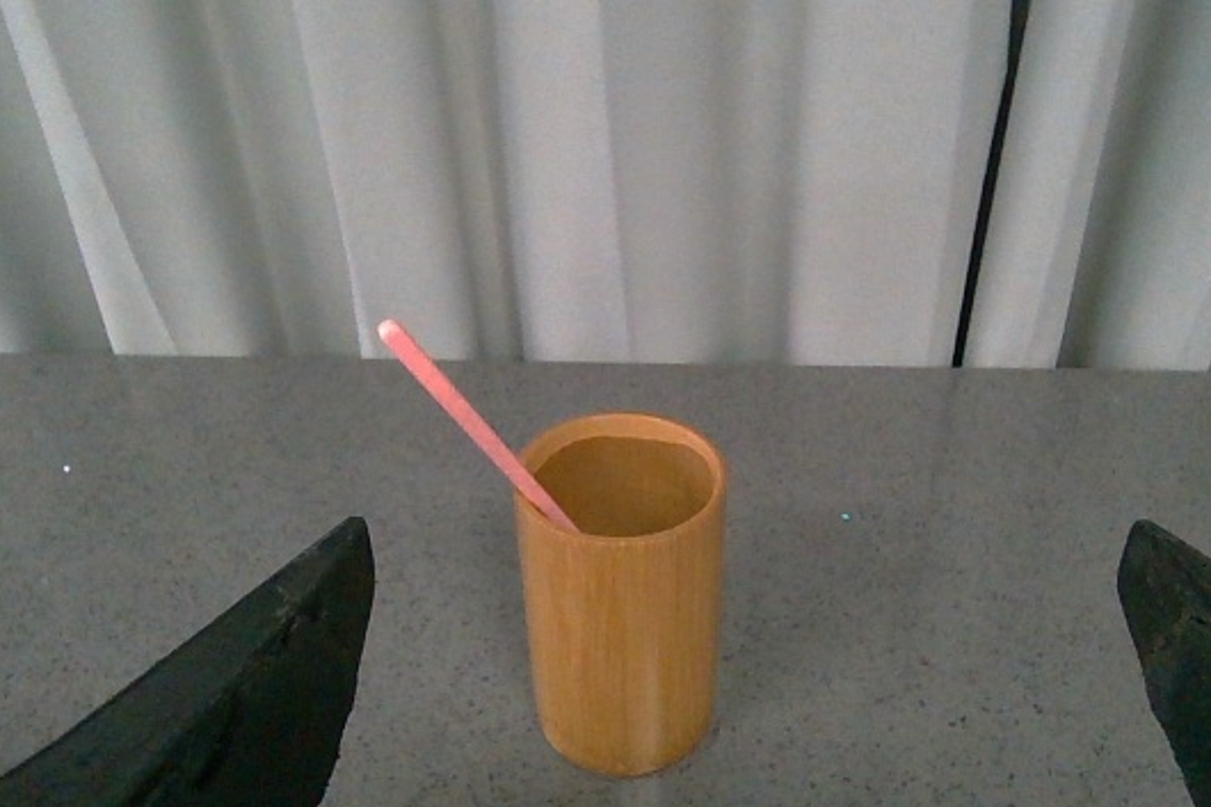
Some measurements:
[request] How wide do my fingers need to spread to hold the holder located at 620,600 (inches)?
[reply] 2.9 in
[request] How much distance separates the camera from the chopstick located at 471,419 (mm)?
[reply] 301 mm
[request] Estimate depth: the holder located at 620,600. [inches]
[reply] 12.6 in
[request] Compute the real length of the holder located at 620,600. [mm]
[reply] 148 mm
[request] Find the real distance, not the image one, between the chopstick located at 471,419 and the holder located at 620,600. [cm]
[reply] 8.4 cm
